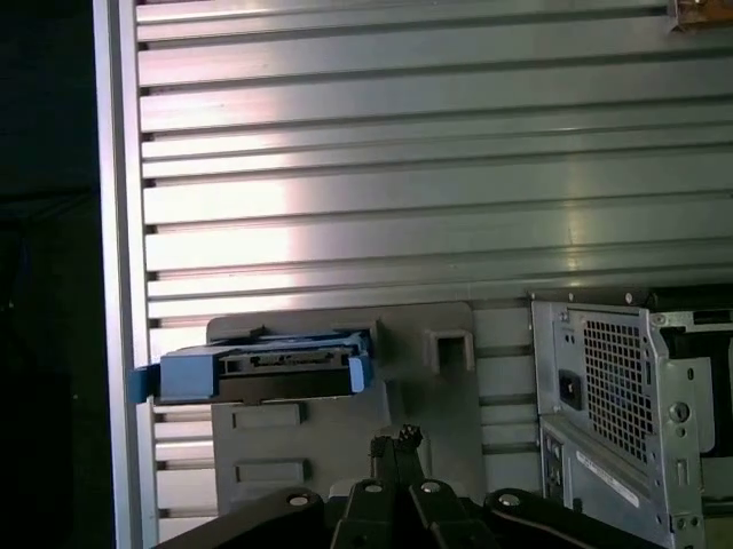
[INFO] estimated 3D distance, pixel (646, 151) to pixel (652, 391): 0.251 m
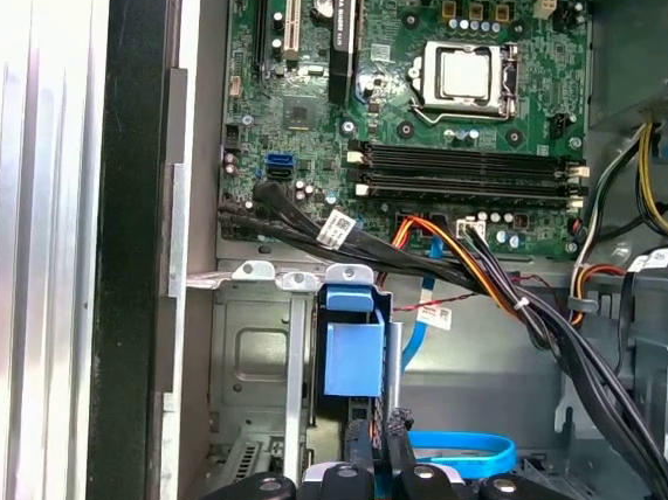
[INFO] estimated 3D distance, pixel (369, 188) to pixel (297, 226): 0.062 m
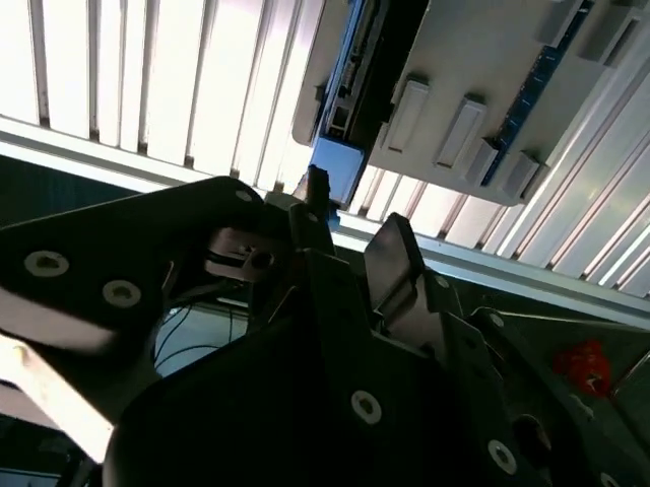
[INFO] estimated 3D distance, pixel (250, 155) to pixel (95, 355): 0.290 m
